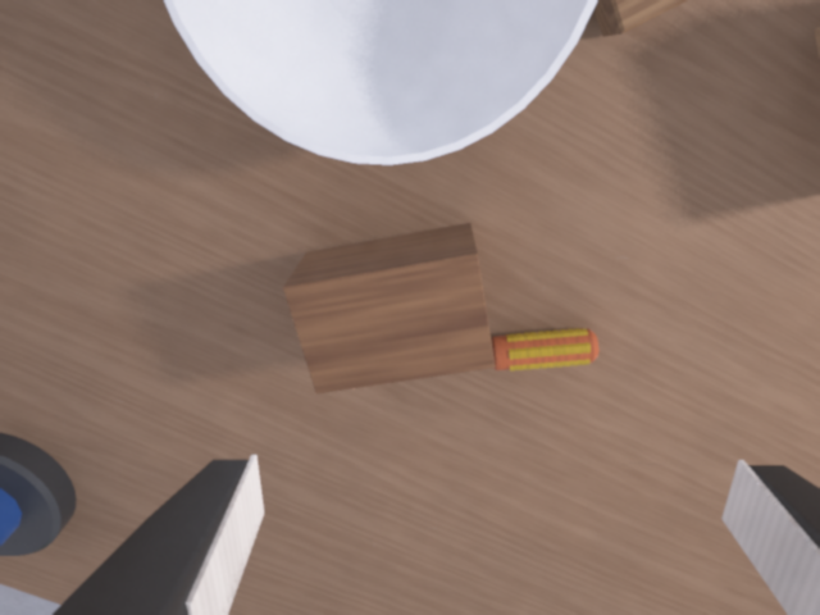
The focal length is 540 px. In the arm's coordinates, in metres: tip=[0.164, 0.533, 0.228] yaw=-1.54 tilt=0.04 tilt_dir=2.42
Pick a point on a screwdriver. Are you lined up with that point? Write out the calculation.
Screwdriver: pixel (545, 349)
Spot straight below the gripper: (461, 261)
Error right in the image ≈ 0.047 m
Error up in the image ≈ -0.059 m
Image right, in the arm's axes = (cos(yaw), sin(yaw)) = (cos(-1.54), sin(-1.54)) = (0.031, -1.000)
Image up, in the arm's axes = (-sin(yaw), cos(yaw)) = (1.000, 0.031)
Move = error right * image right + error up * image up = 0.047 * (0.031, -1.000) + (-0.059) * (1.000, 0.031) = (-0.058, -0.049) m
Goal = tip + move = (0.164, 0.533) + (-0.058, -0.049) = (0.106, 0.484) m
Length of the move = sqrt((-0.058)^2 + (-0.049)^2) = 0.076 m
Lined up (within 0.02 m)? 0.076 >= 0.02, so no
